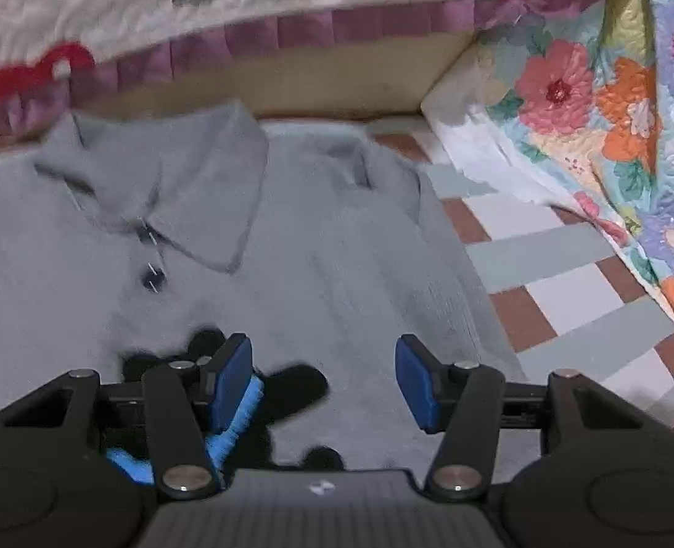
Of point column 57, row 33 and point column 584, row 268, the one in front from the camera's view is point column 57, row 33.
Of point column 322, row 239 and point column 520, row 8, the one in front from the camera's view is point column 322, row 239.
Of point column 274, row 426 and point column 547, row 94, the one in front from the camera's view is point column 274, row 426.
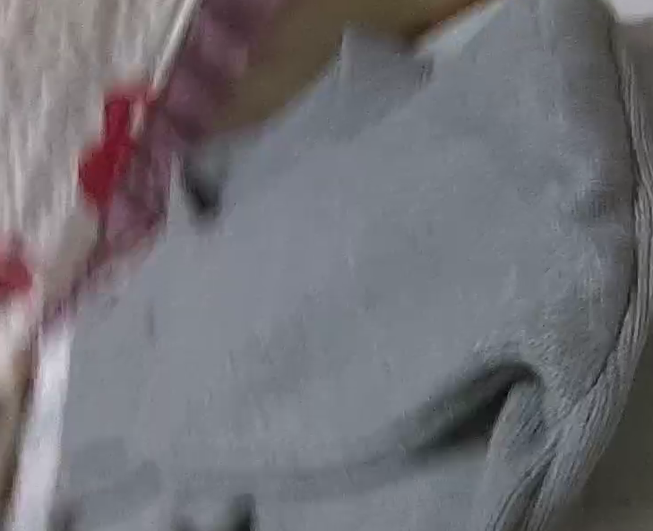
Of point column 73, row 262 and point column 195, row 204, the one in front from the camera's view is point column 195, row 204.
Of point column 652, row 57 and point column 77, row 106, the one in front from the camera's view is point column 652, row 57.
Of point column 445, row 36 and point column 541, row 421, the one in front from the camera's view is point column 541, row 421.
